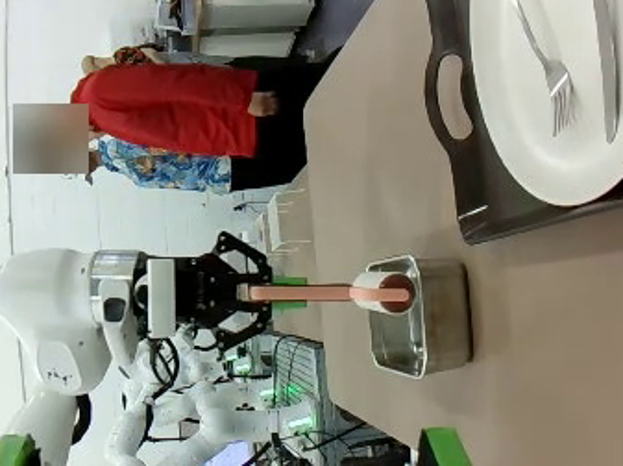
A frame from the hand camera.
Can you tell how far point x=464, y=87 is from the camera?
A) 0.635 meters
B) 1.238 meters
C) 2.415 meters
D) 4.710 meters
A)
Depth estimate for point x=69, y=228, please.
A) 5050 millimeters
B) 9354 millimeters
A)
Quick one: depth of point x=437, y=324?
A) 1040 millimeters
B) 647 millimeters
B)
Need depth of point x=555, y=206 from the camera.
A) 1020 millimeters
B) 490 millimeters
B)
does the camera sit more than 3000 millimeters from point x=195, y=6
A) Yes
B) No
A)
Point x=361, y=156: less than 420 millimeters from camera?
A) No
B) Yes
A)
